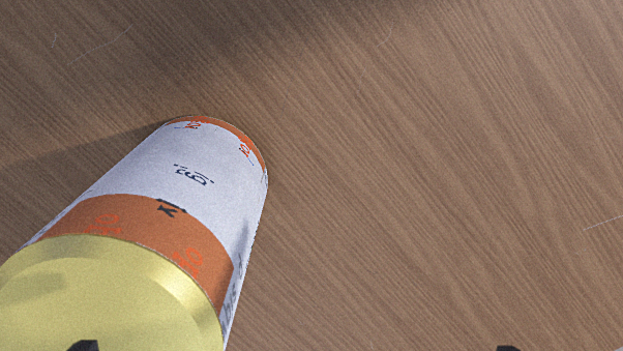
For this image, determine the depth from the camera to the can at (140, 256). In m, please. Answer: 0.113 m
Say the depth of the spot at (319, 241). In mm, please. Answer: 248 mm
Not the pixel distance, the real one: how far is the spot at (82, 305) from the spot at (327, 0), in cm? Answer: 15.5 cm
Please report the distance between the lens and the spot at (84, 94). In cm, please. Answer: 21.9 cm
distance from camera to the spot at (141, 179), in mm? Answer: 145 mm
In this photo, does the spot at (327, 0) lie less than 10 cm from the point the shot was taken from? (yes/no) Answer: no
